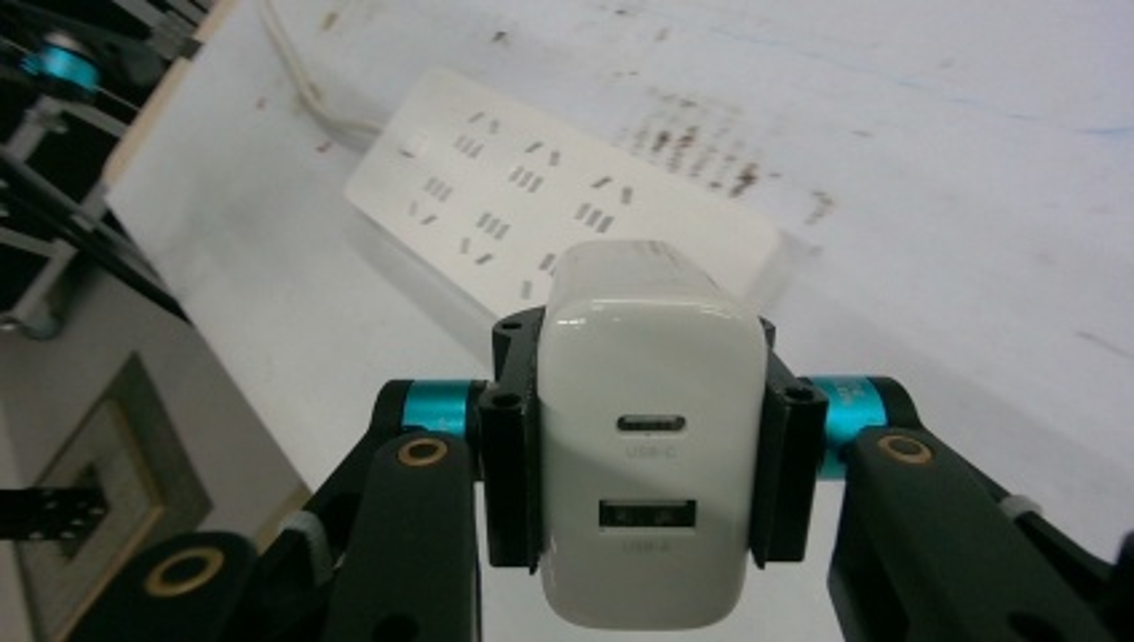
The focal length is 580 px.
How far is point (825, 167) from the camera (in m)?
0.230
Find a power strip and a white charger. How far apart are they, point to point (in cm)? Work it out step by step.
Power strip: pixel (485, 183), depth: about 26.7 cm
White charger: pixel (651, 341), depth: about 7.5 cm
Offset in the image plane: about 8.1 cm
Depth offset = 26.7 - 7.5 = 19.2 cm
Straight-line distance = sqrt(offset in the image plane^2 + depth offset^2) = sqrt(8.1^2 + 19.2^2) = 20.8 cm
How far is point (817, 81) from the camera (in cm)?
24.3
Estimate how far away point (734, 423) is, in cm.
7.9
